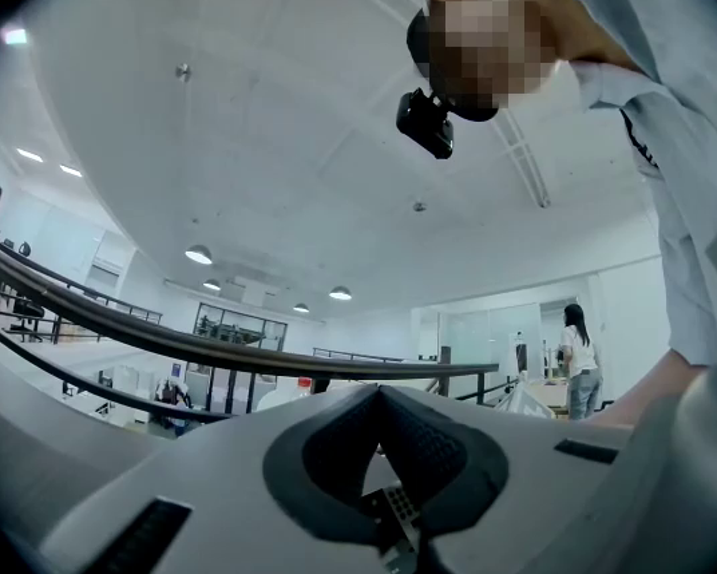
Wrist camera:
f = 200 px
Need depth of the point at <491, 131> from the camera. [feet] Roughly is fine. Tell me briefly. Depth: 6 ft.
Need depth of the point at <298, 143> from the camera. [feet] Roughly is fine. Tell me briefly. Depth: 8 ft.
Need depth of the point at <254, 337> from the camera. [feet] Roughly is fine. Tell me briefly. Depth: 20 ft.
Need depth of the point at <448, 336> from the camera. [feet] Roughly is fine. Tell me briefly. Depth: 17 ft.
Need depth of the point at <415, 278> from the camera. [feet] Roughly is fine. Tell me briefly. Depth: 14 ft.
Need depth of the point at <341, 221> from the camera. [feet] Roughly is fine. Tell me briefly. Depth: 13 ft.
